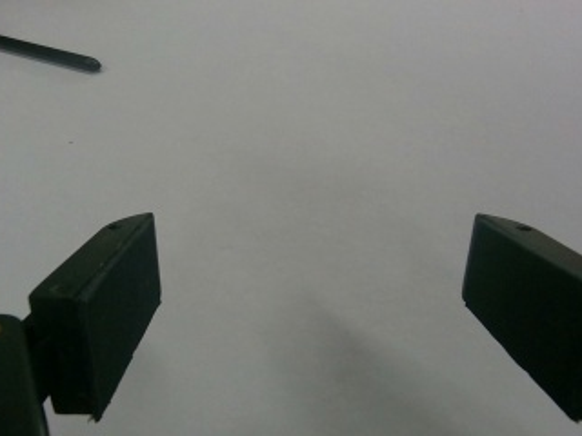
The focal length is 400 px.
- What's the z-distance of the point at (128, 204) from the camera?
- 16.6 centimetres.
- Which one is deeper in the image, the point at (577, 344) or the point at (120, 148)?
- The point at (120, 148).
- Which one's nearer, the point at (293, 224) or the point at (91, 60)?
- The point at (293, 224).
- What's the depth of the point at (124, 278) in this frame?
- 7.7 centimetres.
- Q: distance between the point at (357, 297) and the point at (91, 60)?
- 19.6 centimetres.
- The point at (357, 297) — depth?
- 14.6 centimetres.
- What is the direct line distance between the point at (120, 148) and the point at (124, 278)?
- 12.7 centimetres.
